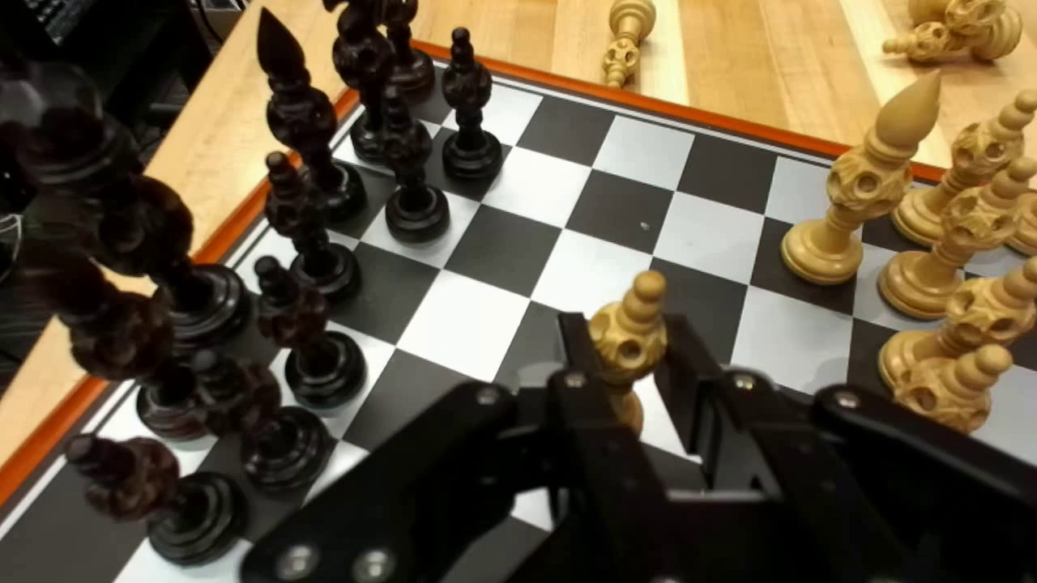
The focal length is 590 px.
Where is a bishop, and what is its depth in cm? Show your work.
Pixel: (847, 194)
Edges: (804, 279), (940, 77)
Size in pixels = √((940 - 804)² + (279 - 77)²) = 244 px
Actual size ≈ 8.5 cm
Depth = focal length · actual size / size in pixels = 590 · 8.5 / 244 = 20.6 cm
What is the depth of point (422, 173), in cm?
23.3
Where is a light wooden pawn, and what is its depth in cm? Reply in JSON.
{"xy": [629, 344], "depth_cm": 15.6}
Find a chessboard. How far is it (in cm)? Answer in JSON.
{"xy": [502, 319], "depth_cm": 23.4}
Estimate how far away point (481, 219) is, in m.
0.26
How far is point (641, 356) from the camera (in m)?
0.15
